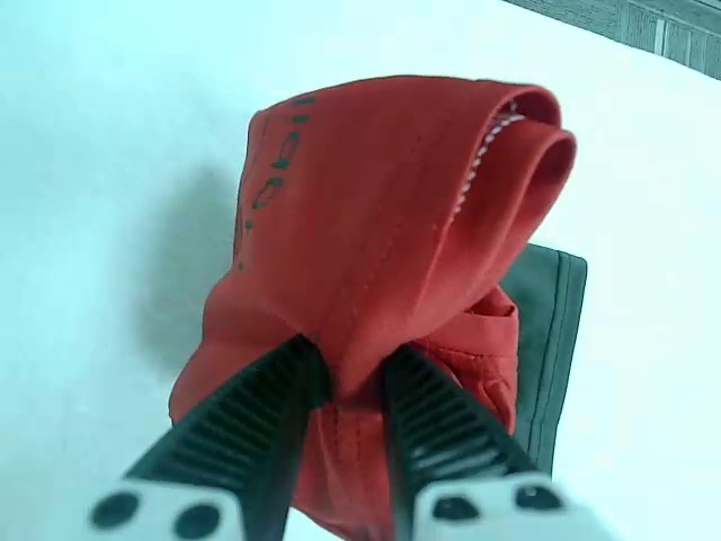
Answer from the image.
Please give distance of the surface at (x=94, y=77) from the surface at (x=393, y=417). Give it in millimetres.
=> I get 263 millimetres.
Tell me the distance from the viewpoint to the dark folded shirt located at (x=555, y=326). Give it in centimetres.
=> 29.7 centimetres or so.
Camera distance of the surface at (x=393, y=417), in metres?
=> It's 0.101 metres away.
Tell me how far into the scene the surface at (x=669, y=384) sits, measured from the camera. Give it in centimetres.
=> Somewhere near 32.4 centimetres.
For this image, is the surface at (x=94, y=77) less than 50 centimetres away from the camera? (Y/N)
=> Y
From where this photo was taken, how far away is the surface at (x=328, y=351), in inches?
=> Approximately 4.7 inches.
